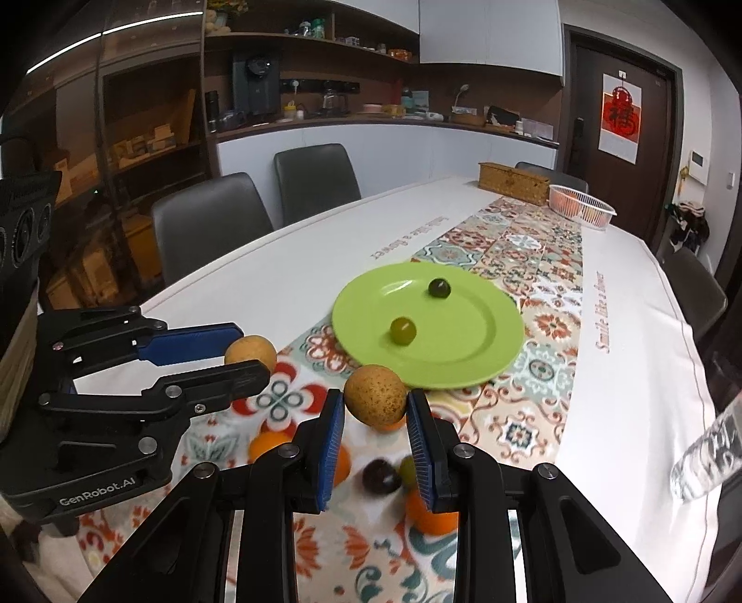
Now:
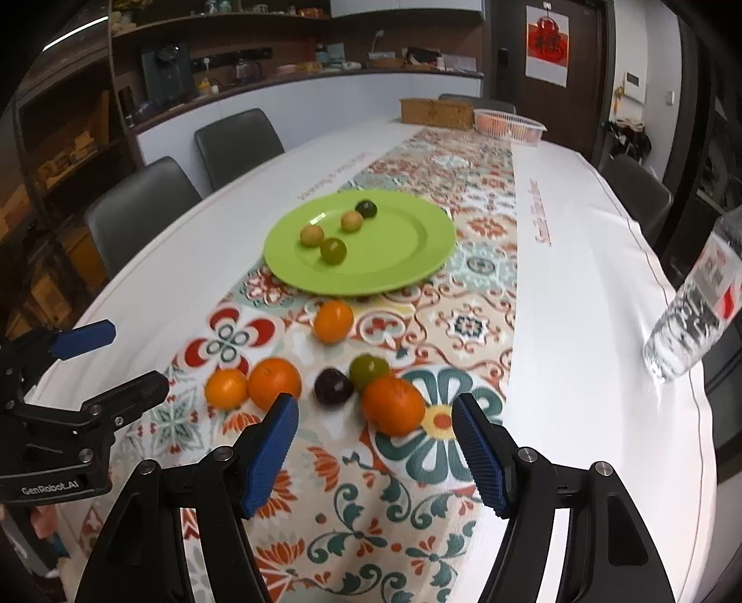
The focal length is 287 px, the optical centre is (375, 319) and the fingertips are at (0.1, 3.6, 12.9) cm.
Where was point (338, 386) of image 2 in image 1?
[387, 479]
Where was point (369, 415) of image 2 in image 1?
[409, 512]
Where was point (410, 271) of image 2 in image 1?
[475, 370]
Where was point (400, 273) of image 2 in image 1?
[465, 370]
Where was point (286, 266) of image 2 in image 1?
[352, 334]
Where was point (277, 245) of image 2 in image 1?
[346, 307]
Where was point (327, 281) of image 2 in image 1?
[392, 363]
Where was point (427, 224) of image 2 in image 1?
[497, 317]
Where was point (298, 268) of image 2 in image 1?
[364, 339]
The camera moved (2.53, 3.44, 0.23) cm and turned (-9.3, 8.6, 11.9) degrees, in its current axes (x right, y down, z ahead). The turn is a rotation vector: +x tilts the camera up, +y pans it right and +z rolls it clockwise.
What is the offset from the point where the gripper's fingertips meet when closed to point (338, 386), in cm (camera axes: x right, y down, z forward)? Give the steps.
In image 1: (387, 479)
Lens distortion: too large to triangulate
Estimated depth ≈ 18.6 cm
Right of the camera = (x - centre x) · depth / focal length = (338 - 375) · 18.6 / 287 = -2.4 cm
Down from the camera = (y - centre y) · depth / focal length = (386 - 319) · 18.6 / 287 = 4.3 cm
From the fingertips = (right, down, depth) - fingertips = (-2.4, 4.3, 18.6) - (0.1, 3.6, 12.9) = (-2.5, 0.7, 5.7) cm
Between the fingers? no
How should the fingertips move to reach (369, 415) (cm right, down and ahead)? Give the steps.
In image 1: (409, 512)
Lens distortion: too large to triangulate
Estimated depth ≈ 16.8 cm
Right of the camera ≈ -0.4 cm
Down from the camera ≈ 5.9 cm
From the fingertips = (right, down, depth) - fingertips = (-0.4, 5.9, 16.8) - (0.1, 3.6, 12.9) = (-0.5, 2.3, 3.9) cm
Between the fingers? no
